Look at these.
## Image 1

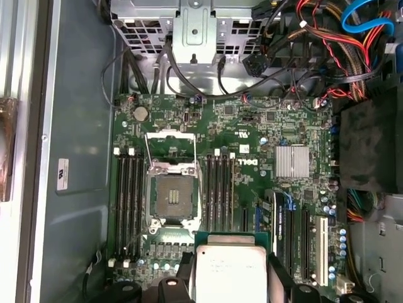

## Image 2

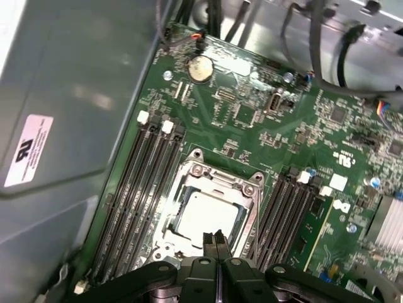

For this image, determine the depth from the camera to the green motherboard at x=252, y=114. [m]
0.21 m
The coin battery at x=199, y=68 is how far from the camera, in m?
0.20 m
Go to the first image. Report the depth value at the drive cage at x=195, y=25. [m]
0.27 m
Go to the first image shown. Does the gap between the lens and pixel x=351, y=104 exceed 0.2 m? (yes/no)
yes
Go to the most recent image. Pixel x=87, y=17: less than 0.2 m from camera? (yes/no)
yes
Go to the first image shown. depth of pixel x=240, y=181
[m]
0.34 m
